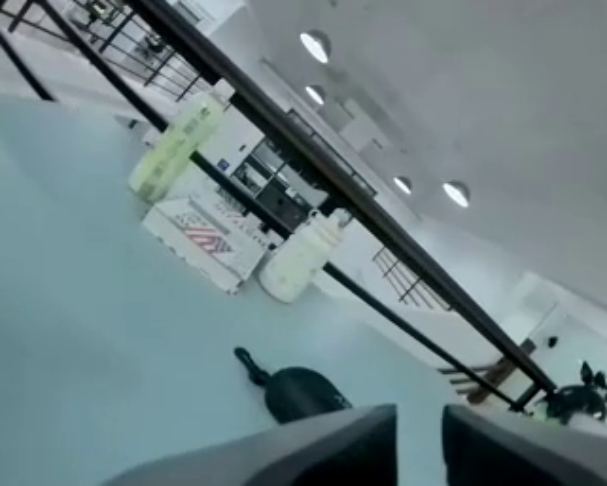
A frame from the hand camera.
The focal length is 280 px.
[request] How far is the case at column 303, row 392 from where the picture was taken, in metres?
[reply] 0.282
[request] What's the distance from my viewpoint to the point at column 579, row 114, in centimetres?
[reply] 198.7
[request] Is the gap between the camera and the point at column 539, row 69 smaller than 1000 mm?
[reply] no
